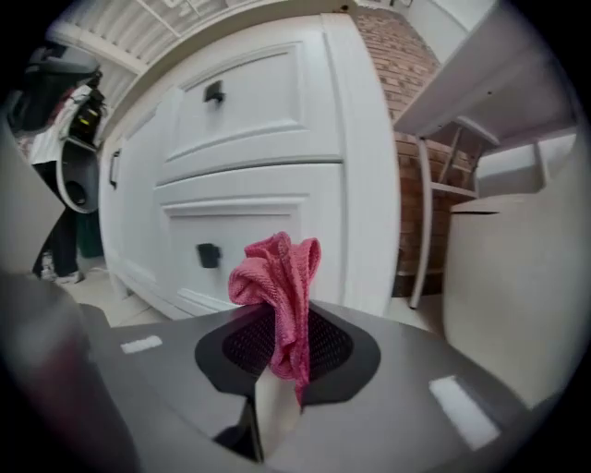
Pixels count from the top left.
The surface at <341, 280> is less than 10 centimetres from camera, true?
=> No
The surface at <370, 193> is less than 5.6 centimetres from camera, true?
=> No
The surface at <177, 282> is less than 9.6 centimetres from camera, true?
=> No
The surface at <257, 344> is less than 3 centimetres from camera, true?
=> No
The surface at <259, 222> is less than 6 centimetres from camera, true?
=> No
The surface at <330, 352> is less than 12 centimetres from camera, true?
=> Yes
